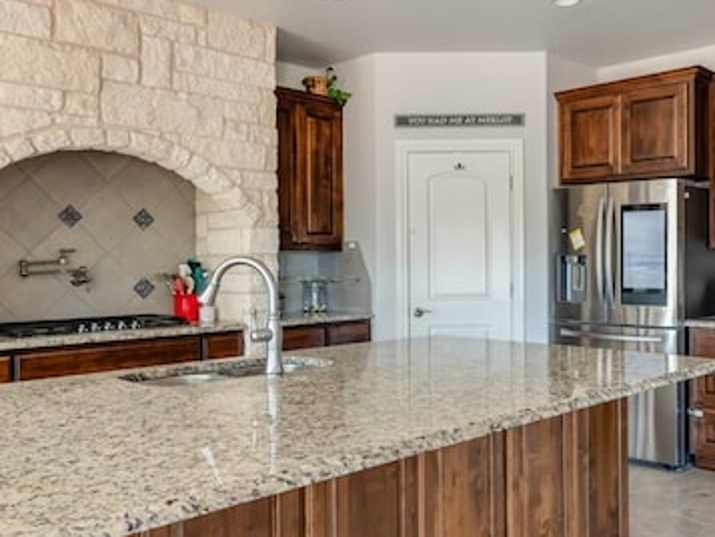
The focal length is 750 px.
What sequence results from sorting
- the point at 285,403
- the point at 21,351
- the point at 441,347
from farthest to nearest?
the point at 21,351
the point at 441,347
the point at 285,403

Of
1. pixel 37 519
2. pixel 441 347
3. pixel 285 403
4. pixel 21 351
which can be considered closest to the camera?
pixel 37 519

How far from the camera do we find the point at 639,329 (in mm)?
4374

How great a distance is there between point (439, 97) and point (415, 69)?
0.25 m

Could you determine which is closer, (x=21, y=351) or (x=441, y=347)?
(x=441, y=347)

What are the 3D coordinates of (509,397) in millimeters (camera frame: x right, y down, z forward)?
(401, 339, 1937)

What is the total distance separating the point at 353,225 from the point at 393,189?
403mm

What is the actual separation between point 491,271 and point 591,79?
168cm

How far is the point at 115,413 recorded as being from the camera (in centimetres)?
189

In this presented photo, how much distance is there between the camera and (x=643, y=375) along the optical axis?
218cm

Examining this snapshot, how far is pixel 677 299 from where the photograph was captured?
4.22 metres

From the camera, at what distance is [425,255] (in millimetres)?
5023

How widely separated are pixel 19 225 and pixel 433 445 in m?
3.37

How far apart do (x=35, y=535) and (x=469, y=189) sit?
13.6ft

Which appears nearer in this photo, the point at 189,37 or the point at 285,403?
the point at 285,403

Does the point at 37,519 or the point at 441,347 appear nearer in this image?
the point at 37,519

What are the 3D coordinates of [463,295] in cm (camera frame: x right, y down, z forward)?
(72, 18, 498)

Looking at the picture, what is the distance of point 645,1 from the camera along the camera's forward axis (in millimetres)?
3891

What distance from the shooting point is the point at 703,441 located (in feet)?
13.8

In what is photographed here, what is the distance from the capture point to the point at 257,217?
14.6 feet

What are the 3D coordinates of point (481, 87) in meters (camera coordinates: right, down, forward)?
(0.84, -1.22, 4.97)

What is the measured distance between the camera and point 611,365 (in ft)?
7.84

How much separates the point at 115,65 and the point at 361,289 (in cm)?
210
